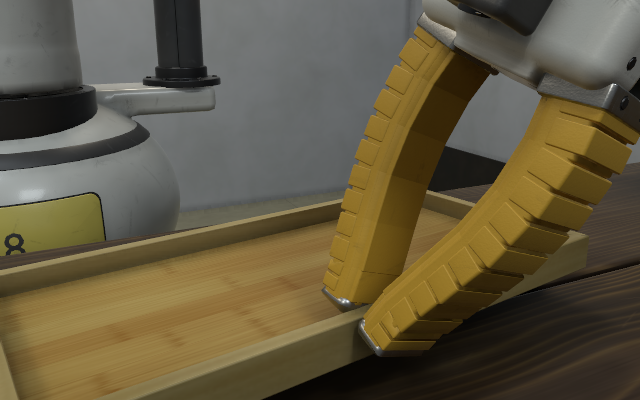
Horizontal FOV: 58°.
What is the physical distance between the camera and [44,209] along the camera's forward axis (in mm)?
479

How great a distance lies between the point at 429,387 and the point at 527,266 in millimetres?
84

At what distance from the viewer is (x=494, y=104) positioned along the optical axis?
271.1 centimetres

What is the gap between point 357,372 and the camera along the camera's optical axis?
27.0 centimetres

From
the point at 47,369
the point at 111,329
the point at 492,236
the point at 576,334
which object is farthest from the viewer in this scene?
the point at 576,334

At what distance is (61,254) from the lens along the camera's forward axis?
41.1cm

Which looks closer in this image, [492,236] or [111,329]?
[492,236]

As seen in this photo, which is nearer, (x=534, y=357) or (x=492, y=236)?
(x=492, y=236)

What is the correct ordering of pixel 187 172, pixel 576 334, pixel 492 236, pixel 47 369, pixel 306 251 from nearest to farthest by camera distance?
pixel 492 236
pixel 47 369
pixel 576 334
pixel 306 251
pixel 187 172

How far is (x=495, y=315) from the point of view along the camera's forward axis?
0.323m

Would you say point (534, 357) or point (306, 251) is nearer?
point (534, 357)

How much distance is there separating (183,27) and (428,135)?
47.5 centimetres

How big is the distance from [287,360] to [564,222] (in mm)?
112

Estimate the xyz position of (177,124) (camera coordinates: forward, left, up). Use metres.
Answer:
(2.811, 0.699, 0.370)

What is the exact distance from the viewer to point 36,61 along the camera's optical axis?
1.655 feet

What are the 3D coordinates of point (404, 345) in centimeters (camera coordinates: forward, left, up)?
(22.7, -3.3, -5.8)

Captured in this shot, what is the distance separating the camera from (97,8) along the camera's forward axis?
2526 mm

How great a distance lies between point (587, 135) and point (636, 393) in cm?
14.4

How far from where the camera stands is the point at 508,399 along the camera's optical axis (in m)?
0.250

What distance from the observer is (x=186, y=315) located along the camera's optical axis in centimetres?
26.7

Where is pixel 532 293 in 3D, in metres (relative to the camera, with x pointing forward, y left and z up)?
(0.350, -0.130, -0.057)

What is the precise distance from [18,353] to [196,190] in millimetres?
2754

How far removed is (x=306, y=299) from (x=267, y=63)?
2766 millimetres
